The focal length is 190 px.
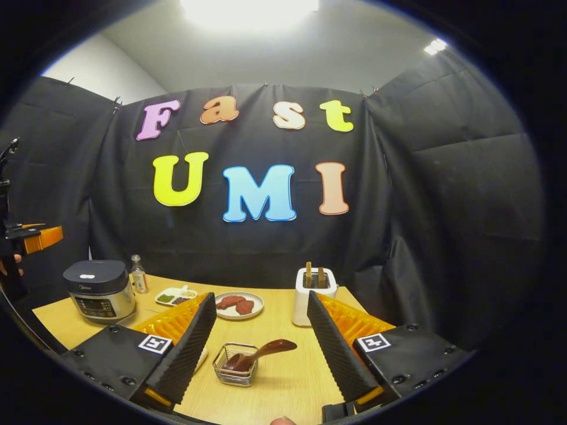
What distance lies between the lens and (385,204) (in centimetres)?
93.1

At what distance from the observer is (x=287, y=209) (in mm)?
938

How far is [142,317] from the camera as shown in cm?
40.5

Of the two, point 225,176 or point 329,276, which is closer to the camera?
point 329,276

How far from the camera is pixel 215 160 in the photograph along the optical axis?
927 millimetres

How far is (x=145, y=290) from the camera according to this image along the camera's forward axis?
59.3 cm

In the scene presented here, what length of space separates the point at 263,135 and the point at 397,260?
40.62 inches

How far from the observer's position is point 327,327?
0.091 metres

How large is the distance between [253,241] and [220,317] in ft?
1.548

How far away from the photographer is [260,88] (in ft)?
3.171

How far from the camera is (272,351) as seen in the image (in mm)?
206

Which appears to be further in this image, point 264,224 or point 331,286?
point 264,224

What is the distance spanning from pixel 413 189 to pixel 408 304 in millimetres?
621

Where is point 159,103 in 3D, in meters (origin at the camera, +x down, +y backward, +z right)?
(-0.872, -0.876, -0.817)

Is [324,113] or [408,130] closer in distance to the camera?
[408,130]

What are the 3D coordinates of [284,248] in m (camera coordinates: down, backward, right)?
(0.205, -0.940, 0.007)

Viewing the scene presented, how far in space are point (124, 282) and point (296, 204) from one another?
0.838 m

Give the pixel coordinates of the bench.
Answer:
[289,377]
